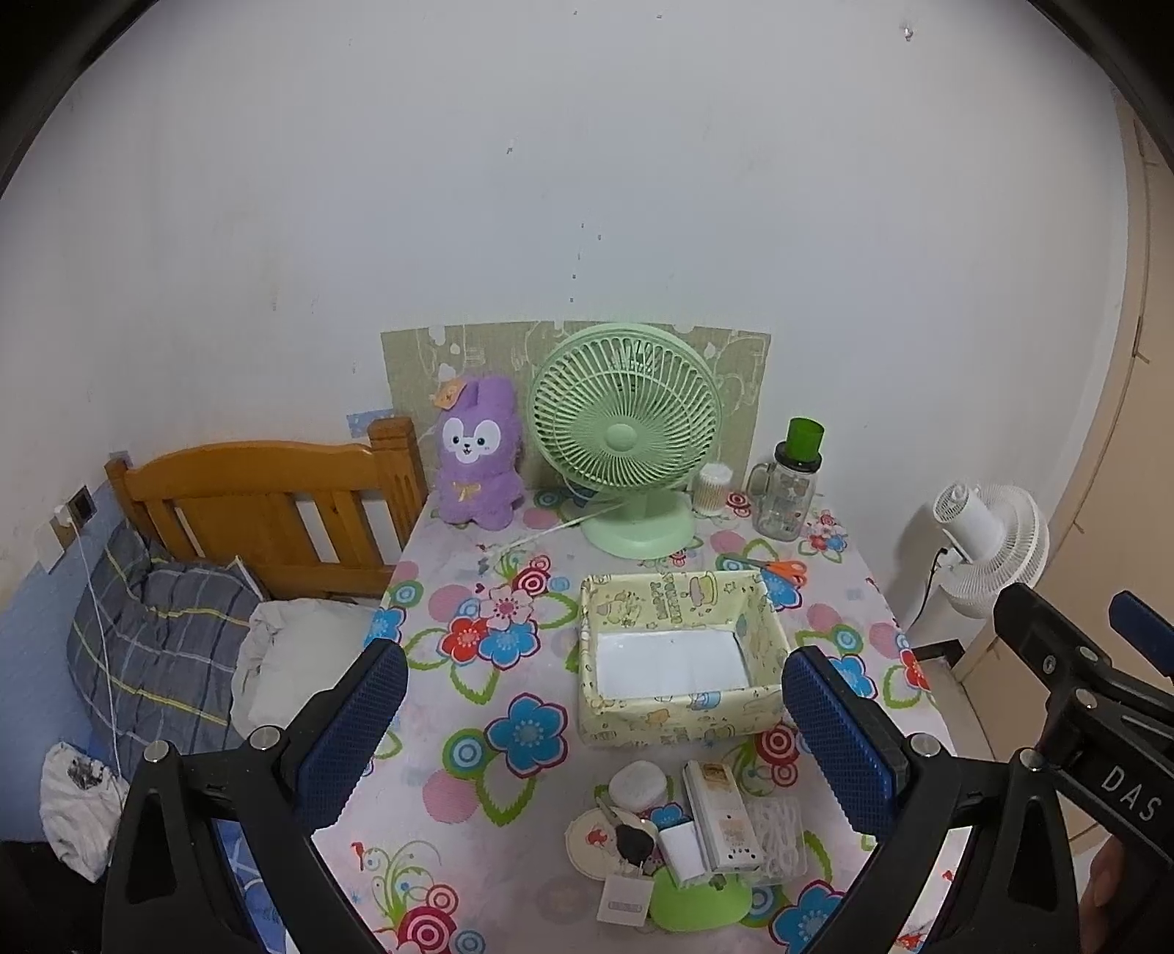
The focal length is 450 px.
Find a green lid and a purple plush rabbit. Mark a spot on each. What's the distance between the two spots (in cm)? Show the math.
Green lid: pixel (805, 432), depth ≈ 56.1 cm
Purple plush rabbit: pixel (478, 435), depth ≈ 62.1 cm
Difference in the image plane ≈ 45.2 cm
Depth difference = 62.1 − 56.1 = 6.0 cm
Straight-line distance = √(difference in the image plane² + depth difference²) = √(45.2² + 6.0²) = 45.6 cm
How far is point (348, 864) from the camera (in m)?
0.276
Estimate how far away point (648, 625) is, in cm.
49.9
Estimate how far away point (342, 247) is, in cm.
50.2
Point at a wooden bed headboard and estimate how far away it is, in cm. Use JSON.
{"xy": [234, 492], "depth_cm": 70.1}
